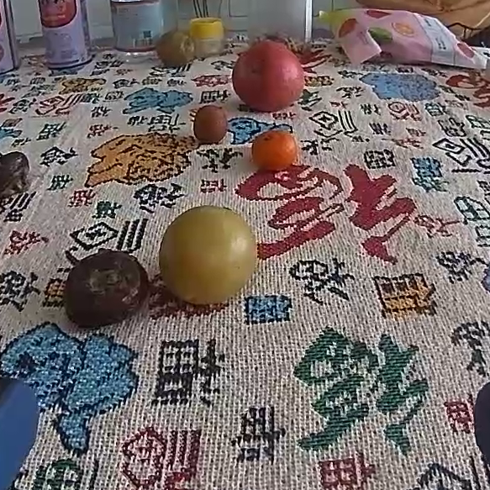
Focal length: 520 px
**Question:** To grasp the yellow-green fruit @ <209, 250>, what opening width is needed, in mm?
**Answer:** 49 millimeters

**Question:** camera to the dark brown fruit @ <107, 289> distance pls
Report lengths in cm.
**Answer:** 25.0 centimeters

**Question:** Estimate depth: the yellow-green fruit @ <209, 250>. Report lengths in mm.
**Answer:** 250 millimeters

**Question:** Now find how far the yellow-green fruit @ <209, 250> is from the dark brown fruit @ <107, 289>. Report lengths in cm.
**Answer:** 5.5 centimeters

